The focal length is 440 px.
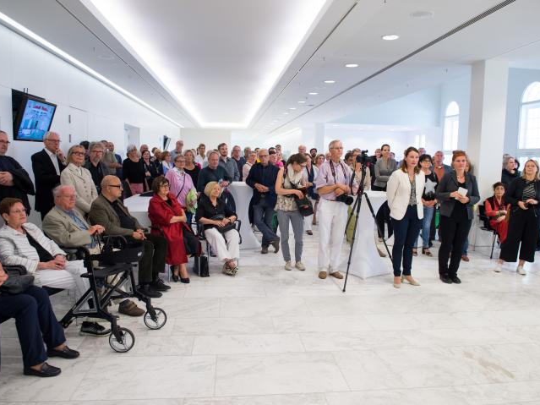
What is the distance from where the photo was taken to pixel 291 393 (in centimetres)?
276

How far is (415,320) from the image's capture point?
4.01 m

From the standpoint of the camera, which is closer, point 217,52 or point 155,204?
point 155,204

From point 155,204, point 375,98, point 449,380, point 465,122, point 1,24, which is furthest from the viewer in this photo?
point 465,122

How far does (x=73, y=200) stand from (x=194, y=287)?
1.65 m

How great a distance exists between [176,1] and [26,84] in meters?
3.19

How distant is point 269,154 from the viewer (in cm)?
835

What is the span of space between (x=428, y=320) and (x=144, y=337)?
2505 mm

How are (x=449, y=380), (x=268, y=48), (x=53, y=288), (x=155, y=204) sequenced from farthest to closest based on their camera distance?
(x=268, y=48), (x=155, y=204), (x=53, y=288), (x=449, y=380)

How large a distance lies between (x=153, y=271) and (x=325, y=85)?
6.77 m

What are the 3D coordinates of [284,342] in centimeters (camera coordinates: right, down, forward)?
(11, 111, 349)

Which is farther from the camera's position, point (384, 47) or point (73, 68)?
point (73, 68)

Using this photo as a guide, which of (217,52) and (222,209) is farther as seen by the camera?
(217,52)

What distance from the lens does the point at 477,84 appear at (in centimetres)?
715

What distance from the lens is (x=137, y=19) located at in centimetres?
611

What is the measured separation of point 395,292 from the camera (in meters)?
4.82

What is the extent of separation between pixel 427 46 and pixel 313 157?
4275 mm

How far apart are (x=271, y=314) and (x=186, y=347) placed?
0.99m

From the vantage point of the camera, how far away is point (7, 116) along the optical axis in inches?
250

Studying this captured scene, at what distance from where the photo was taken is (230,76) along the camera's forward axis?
33.9ft

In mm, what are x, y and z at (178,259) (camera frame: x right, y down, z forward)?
(-1020, 643, 4971)

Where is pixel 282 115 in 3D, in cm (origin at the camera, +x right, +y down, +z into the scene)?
(49, -335, 1701)

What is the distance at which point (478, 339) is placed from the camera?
361 cm
